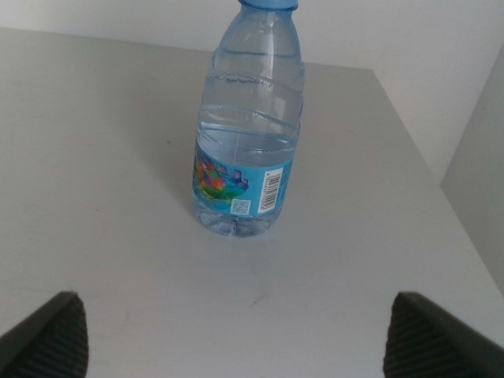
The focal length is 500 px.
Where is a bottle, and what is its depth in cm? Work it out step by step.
Position in the image: (252, 98)
Edges: (200, 106), (300, 117)
Span in the image = sqrt((300 - 200)^2 + (117 - 106)^2) = 101 px
True span ≈ 6.1 cm
Distance = focal length * true span / span in the image = 500 * 6.1 / 101 = 30.2 cm
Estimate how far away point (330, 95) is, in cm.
54.8
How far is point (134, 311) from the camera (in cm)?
28.5
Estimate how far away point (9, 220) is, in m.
0.335
